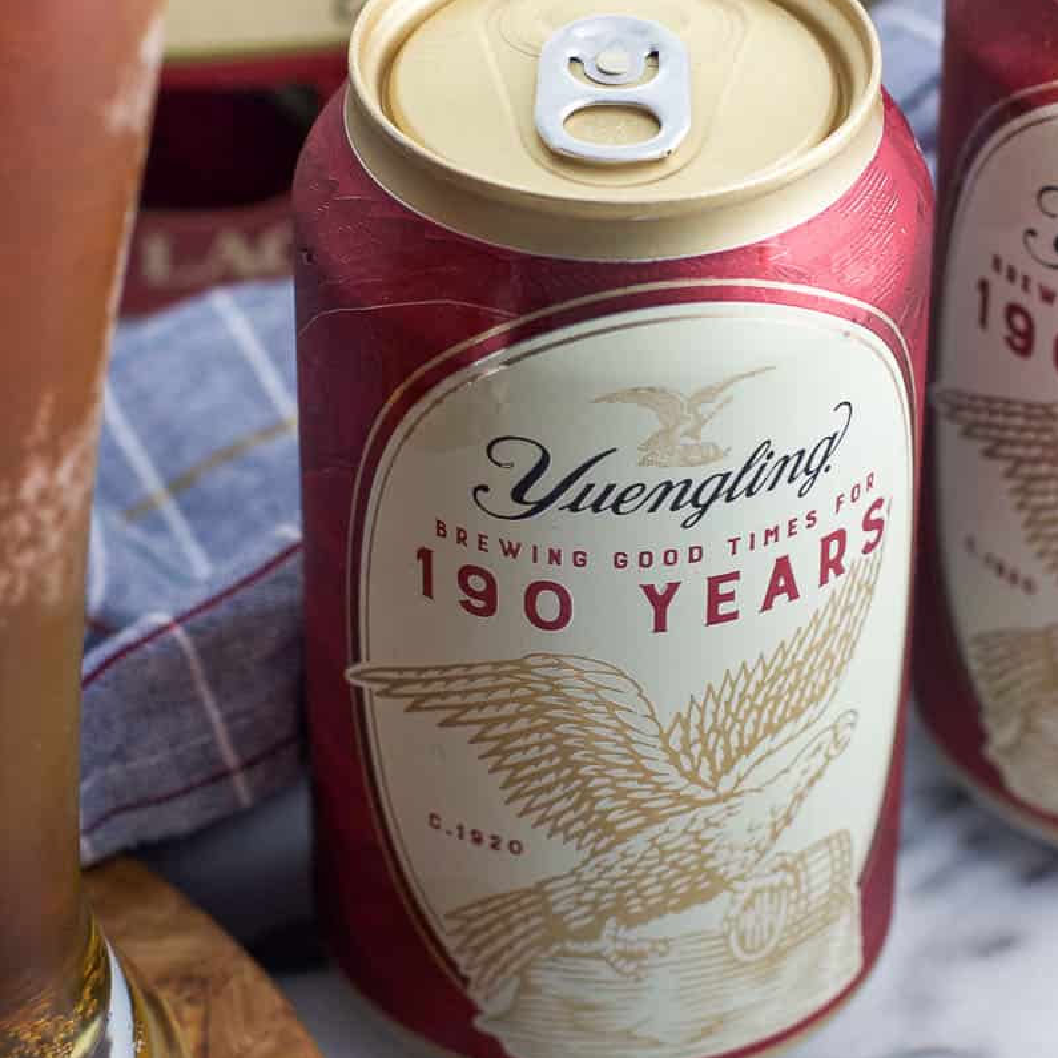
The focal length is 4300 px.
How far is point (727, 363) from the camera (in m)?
0.43
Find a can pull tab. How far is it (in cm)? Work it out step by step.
Location: (612, 84)
Endpoints: (538, 89), (688, 84)
Size in the image = √((688 − 538)² + (89 − 84)²) = 150 px
Actual size ≈ 1.6 cm
Depth = focal length × actual size ÷ size in the image = 4300 × 1.6 ÷ 150 = 45.9 cm
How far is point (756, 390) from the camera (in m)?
0.43
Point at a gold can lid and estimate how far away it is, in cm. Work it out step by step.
Location: (615, 84)
Endpoints: (352, 84), (879, 84)
Size in the image = 879 − 352 = 527 px
Actual size ≈ 5.5 cm
Depth = focal length × actual size ÷ size in the image = 4300 × 5.5 ÷ 527 = 44.9 cm
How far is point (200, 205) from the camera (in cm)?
61.5
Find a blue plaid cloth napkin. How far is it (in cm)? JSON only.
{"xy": [244, 534], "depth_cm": 55.5}
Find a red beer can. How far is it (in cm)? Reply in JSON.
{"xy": [607, 495], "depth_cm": 43.7}
